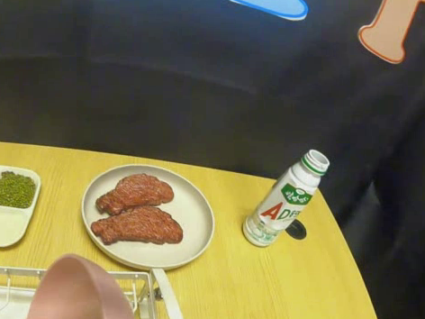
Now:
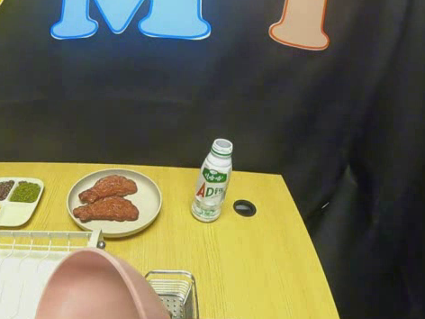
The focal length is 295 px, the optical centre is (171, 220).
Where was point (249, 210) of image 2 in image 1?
[300, 231]
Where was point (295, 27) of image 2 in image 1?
[382, 35]
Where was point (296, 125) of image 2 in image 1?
[346, 137]
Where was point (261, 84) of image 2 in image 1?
[331, 87]
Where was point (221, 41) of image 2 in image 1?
[308, 30]
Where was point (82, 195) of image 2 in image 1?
[101, 202]
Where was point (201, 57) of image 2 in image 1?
[282, 41]
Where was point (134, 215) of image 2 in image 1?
[177, 236]
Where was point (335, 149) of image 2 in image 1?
[369, 165]
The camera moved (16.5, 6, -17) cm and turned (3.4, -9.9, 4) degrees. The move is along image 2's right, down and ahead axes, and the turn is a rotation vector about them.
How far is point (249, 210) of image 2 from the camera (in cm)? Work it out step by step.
Match in image 1: (300, 231)
Lens distortion: too large to triangulate
Depth ≈ 65.6 cm
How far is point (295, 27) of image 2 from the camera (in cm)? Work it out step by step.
Match in image 1: (382, 35)
Lens distortion: too large to triangulate
Depth ≈ 46.5 cm
